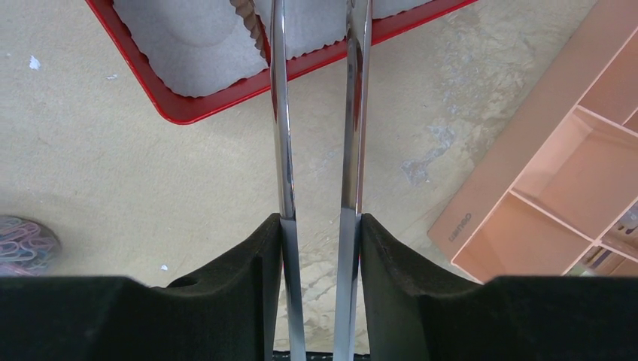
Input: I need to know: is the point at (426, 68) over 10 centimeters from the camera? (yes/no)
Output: yes
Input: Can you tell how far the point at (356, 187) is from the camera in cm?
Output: Looking through the camera, the point at (356, 187) is about 13.9 centimeters away.
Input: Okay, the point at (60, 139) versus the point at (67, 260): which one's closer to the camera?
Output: Of the point at (60, 139) and the point at (67, 260), the shallower in depth is the point at (60, 139).
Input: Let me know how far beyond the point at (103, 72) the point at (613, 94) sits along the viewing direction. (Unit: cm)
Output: The difference in camera distance, the point at (613, 94) minus the point at (103, 72), is 5.4 centimeters.
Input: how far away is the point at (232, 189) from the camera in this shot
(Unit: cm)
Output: The point at (232, 189) is at a depth of 25.0 centimeters.
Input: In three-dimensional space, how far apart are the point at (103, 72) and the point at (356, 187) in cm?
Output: The vector from the point at (103, 72) to the point at (356, 187) has a length of 16.6 centimeters.
